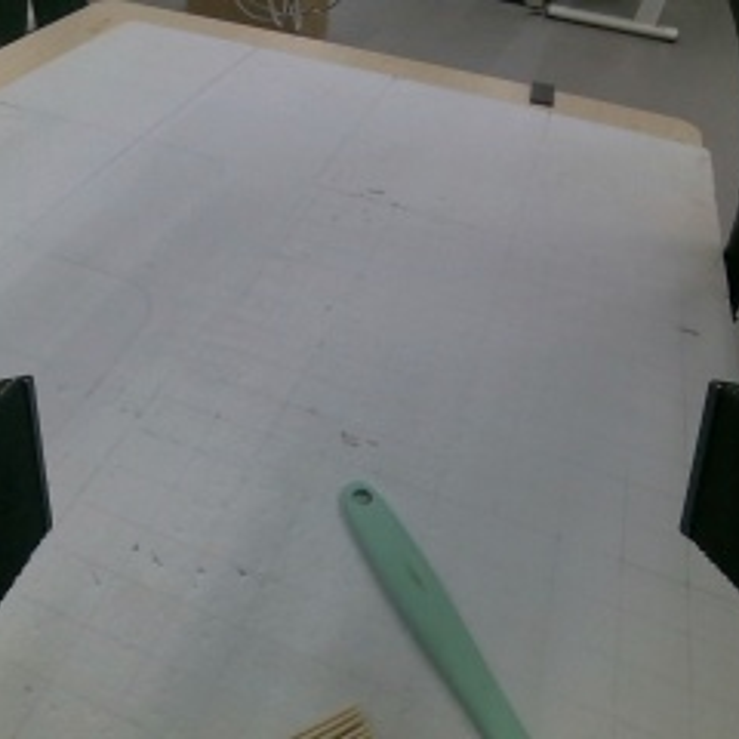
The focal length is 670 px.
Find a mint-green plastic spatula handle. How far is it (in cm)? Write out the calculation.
Location: (404, 574)
Opposite edges: (410, 630), (451, 603)
Span in pixels = √((451 − 410)² + (630 − 603)²) = 49 px
True span ≈ 1.7 cm
Distance from the camera = focal length × true span / span in pixels = 670 × 1.7 / 49 = 23.2 cm
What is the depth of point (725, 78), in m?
2.287
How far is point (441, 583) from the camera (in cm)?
23.4
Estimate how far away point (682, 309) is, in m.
0.361
